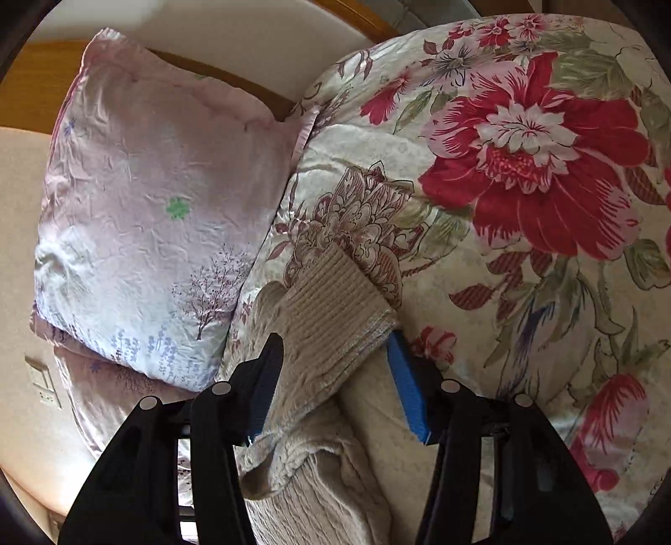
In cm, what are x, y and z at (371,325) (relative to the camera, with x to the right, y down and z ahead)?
(1.7, 2.5, 11.8)

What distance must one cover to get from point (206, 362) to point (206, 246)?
7.06 inches

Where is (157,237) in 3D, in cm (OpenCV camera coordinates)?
(-17.5, -3.4, 21.1)

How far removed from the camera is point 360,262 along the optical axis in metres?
0.146

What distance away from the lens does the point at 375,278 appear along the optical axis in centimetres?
13.3

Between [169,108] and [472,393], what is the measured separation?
314 millimetres

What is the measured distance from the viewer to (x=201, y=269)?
252 millimetres

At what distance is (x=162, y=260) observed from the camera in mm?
222

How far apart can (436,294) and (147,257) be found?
0.851 ft

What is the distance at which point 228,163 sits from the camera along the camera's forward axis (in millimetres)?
228

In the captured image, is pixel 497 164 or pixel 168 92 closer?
pixel 497 164

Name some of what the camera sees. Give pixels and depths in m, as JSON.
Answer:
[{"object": "ribbed sleeve cuff", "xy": [331, 298], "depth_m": 0.141}, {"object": "pillow", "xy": [155, 210], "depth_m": 0.200}, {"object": "floral bedspread", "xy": [524, 189], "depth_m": 0.075}]

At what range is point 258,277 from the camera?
0.894 feet

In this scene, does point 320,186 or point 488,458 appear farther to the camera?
point 320,186

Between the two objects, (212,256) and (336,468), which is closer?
(336,468)

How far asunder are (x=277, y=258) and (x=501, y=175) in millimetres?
208

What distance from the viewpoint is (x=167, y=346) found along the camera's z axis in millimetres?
275

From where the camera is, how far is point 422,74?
5.33 inches
